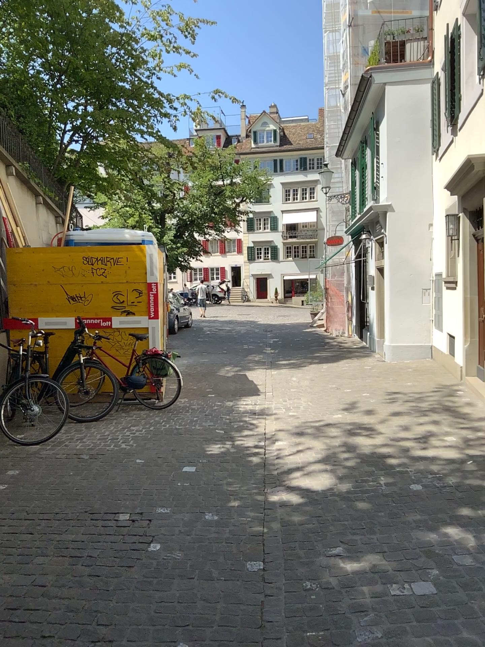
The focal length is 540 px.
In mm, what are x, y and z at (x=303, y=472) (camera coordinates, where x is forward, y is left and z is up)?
(4414, -486, -1230)

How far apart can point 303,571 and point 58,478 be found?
2.31 m

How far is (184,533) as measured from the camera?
11.2 feet

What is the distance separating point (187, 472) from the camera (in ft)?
14.7

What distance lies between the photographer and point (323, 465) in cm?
455

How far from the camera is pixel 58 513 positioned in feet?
12.2

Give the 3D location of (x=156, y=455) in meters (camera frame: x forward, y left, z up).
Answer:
(4.92, 0.79, -1.21)

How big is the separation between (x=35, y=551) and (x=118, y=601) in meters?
0.78

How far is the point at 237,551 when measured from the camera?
319 cm

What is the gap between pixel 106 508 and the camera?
12.5 ft

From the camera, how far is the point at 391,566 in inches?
114

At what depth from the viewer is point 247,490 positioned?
13.5ft

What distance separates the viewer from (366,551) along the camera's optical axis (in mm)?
3080

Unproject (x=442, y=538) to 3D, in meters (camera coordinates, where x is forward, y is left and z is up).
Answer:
(3.16, -1.16, -1.26)
